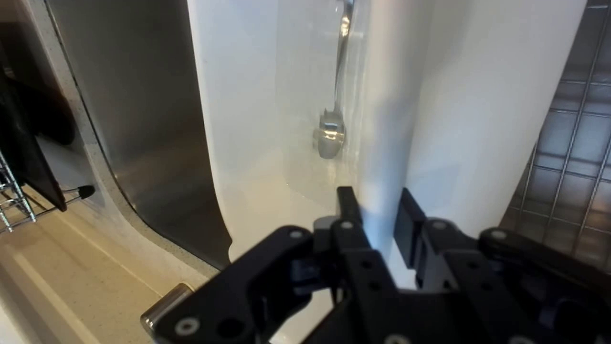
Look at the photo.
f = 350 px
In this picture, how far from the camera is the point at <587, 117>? 12.2 inches
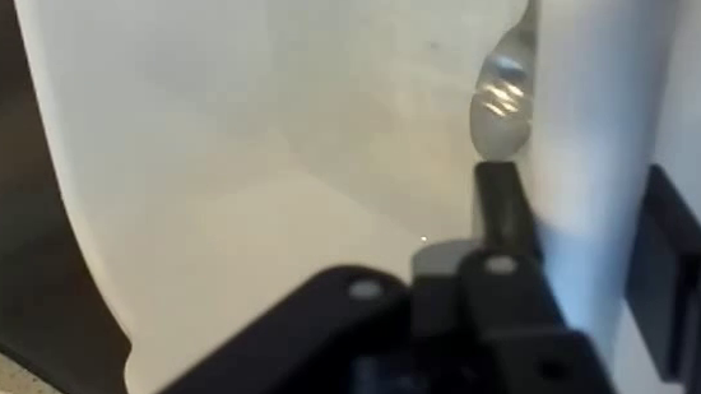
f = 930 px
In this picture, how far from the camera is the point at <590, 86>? 5.4 inches
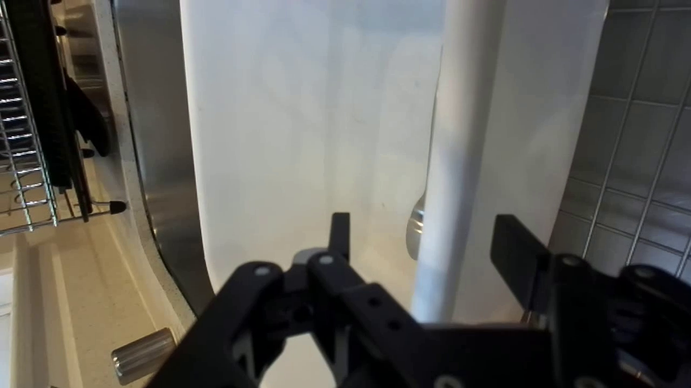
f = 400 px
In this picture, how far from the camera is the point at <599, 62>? 10.0 inches
